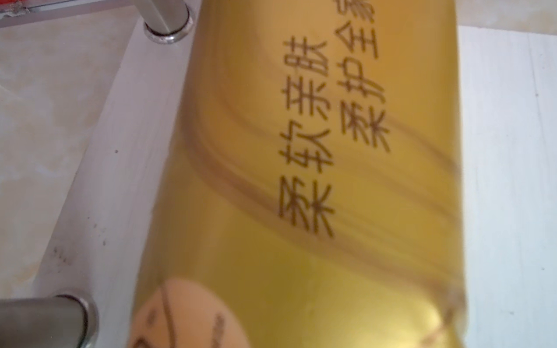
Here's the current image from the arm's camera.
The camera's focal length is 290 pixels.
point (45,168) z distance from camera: 0.224 meters
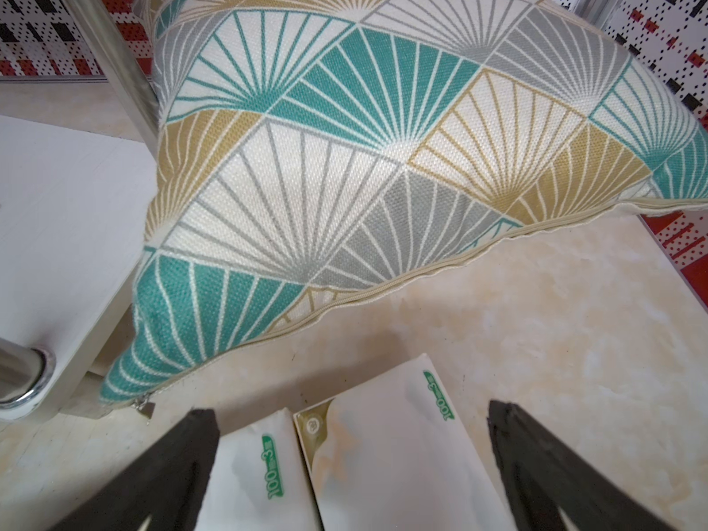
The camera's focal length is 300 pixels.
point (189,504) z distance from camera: 0.085 meters
